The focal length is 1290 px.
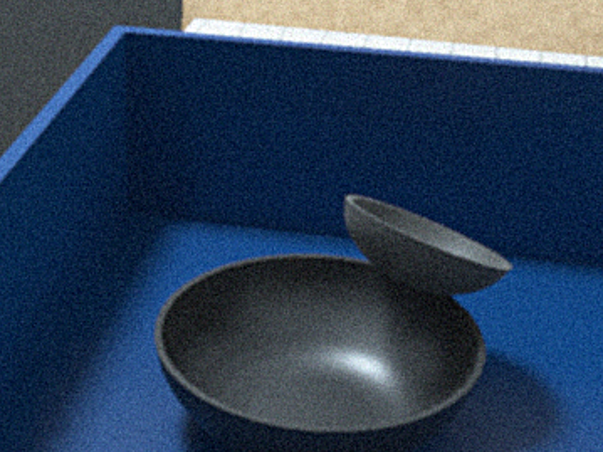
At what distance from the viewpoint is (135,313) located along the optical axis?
0.687m

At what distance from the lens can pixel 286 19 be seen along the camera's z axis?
1118 millimetres

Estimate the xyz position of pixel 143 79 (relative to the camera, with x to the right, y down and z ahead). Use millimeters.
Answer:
(-92, -85, 748)

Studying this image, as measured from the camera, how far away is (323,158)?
0.754m

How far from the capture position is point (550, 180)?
74.0cm

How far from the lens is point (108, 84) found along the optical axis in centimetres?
71.4

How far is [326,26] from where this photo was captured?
1.115 metres

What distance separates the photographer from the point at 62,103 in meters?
0.638

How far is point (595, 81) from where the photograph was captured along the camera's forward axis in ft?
2.330

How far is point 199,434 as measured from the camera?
23.45 inches

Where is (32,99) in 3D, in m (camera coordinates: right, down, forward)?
(-0.605, -0.285, 2.881)

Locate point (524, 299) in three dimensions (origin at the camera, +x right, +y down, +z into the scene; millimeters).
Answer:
(122, 41, 722)

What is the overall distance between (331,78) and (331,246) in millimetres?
101
